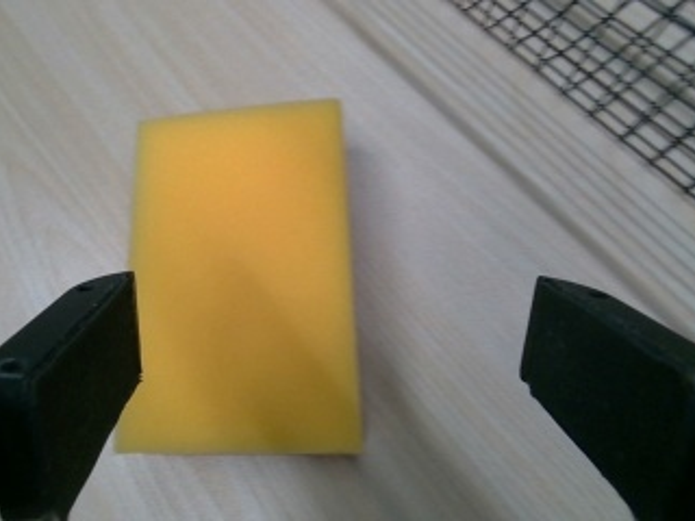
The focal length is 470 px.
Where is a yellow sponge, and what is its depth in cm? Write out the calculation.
Position in the image: (242, 261)
Edges: (239, 109), (239, 452)
Size in the image = 452 − 109 = 343 px
Physical size ≈ 10.7 cm
Distance from the camera = focal length × physical size ÷ size in the image = 470 × 10.7 ÷ 343 = 14.7 cm
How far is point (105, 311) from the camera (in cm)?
7.8
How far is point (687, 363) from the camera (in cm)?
6.1
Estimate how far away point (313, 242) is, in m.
0.142
